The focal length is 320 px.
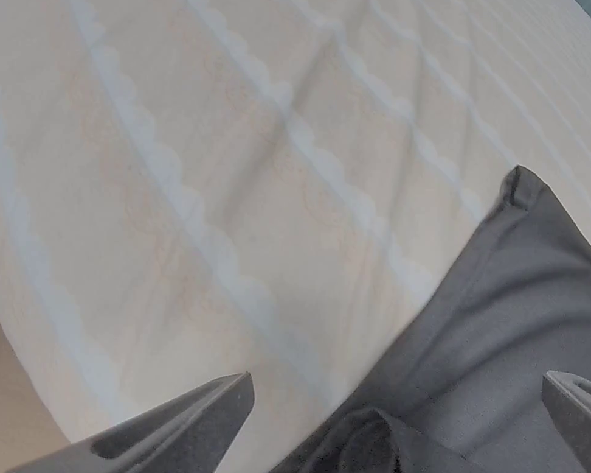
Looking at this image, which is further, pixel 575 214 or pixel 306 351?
pixel 575 214

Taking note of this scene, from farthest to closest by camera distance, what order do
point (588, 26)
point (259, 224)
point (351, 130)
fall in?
point (588, 26) > point (351, 130) > point (259, 224)

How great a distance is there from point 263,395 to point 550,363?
17.9 centimetres

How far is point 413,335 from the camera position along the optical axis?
0.150 m

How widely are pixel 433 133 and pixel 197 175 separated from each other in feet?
0.529

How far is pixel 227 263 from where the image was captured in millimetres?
153

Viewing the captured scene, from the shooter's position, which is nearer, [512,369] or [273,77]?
[512,369]

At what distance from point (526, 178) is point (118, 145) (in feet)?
0.898

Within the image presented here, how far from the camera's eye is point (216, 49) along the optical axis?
193 mm

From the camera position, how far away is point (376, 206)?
17.8cm

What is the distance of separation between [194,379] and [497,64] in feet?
1.263

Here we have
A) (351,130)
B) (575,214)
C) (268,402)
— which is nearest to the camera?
(268,402)

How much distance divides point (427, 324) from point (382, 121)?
0.135 m

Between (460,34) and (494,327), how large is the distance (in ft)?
0.999

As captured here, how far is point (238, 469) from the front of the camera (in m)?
0.124

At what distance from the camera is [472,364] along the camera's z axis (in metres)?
0.147

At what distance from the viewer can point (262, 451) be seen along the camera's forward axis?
12.9cm

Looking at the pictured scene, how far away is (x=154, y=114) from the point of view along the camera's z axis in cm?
17.0

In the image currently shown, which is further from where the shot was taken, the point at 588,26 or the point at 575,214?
the point at 588,26

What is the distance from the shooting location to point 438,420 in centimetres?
13.5

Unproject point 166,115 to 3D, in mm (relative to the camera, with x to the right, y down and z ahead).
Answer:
(-74, -65, 171)

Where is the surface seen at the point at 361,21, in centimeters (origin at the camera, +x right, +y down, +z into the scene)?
(4.6, -18.4, 23.5)

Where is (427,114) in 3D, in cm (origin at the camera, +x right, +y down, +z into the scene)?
(9.5, -9.3, 21.3)
